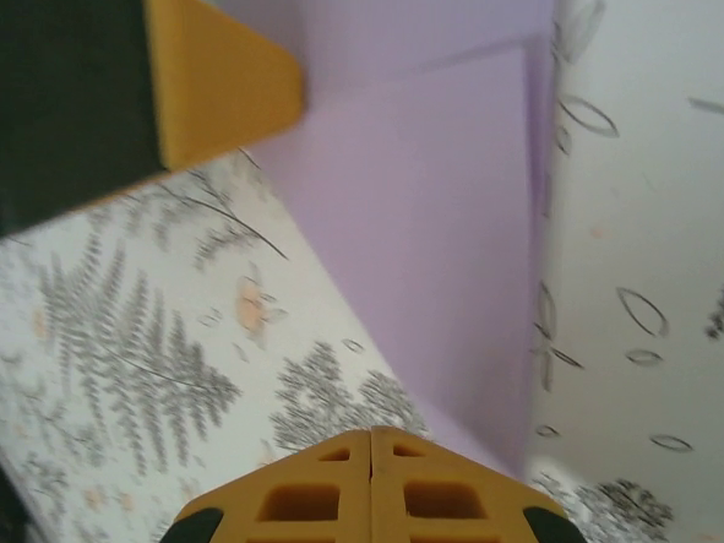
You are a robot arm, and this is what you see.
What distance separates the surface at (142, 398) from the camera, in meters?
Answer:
Roughly 0.200 m from the viewpoint.
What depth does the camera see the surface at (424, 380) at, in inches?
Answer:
About 4.4 in.
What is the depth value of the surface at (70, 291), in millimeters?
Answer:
I'd say 230 mm.
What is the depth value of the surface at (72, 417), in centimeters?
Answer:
Its depth is about 24.9 cm.
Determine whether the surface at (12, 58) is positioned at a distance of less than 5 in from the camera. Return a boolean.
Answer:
true
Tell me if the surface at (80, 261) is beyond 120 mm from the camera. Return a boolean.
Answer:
true
